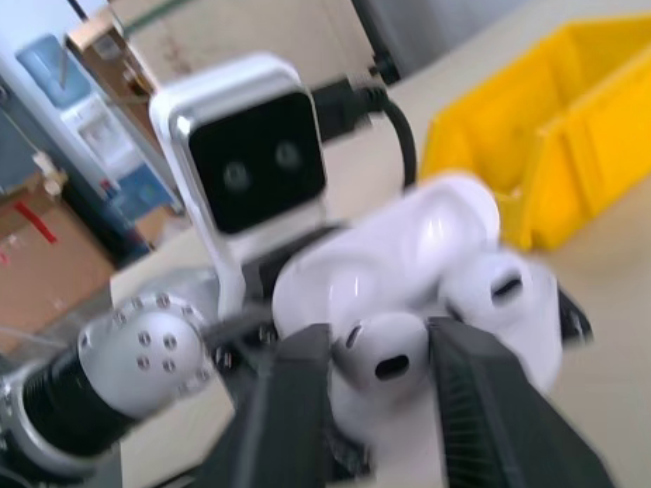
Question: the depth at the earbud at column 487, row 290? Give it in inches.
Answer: 4 inches

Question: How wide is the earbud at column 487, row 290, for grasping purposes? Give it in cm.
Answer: 2 centimetres

